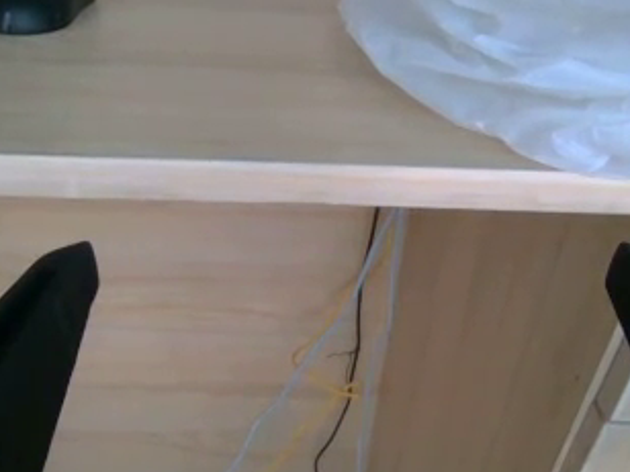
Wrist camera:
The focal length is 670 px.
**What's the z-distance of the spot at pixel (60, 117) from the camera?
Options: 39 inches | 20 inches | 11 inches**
11 inches

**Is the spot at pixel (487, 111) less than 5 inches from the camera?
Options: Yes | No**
No

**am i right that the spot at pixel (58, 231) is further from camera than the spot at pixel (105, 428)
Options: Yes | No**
No

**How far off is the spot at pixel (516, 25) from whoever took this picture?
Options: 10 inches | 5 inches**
10 inches

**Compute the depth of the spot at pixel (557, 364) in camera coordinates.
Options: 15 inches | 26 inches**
15 inches

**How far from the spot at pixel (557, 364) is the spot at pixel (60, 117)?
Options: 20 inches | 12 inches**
12 inches

